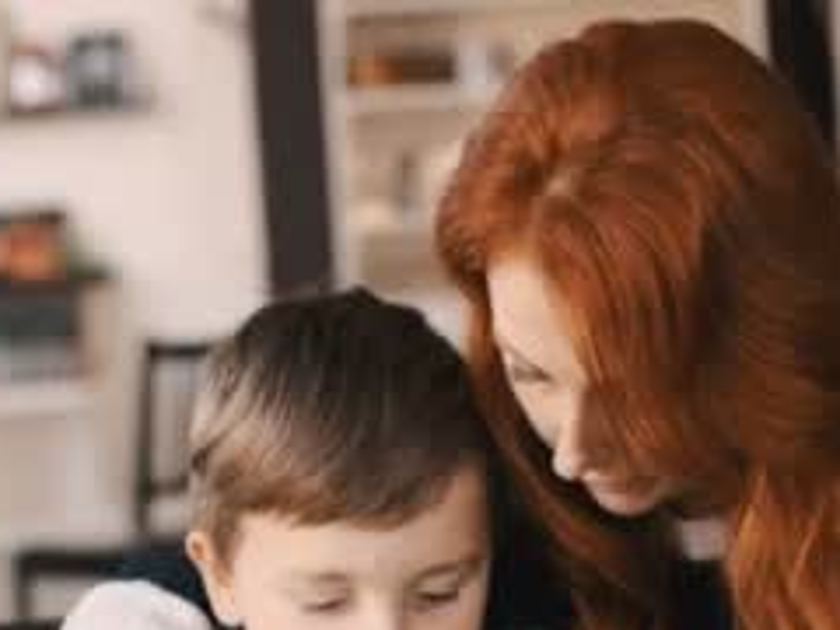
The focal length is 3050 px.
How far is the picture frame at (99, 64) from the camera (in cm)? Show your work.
Opposite edges: (99, 29), (99, 109)
Physical size ≈ 23.5 cm
Apparent size = 109 - 29 = 80 px
Depth = focal length × physical size / apparent size = 3050 × 23.5 / 80 = 895.9 cm
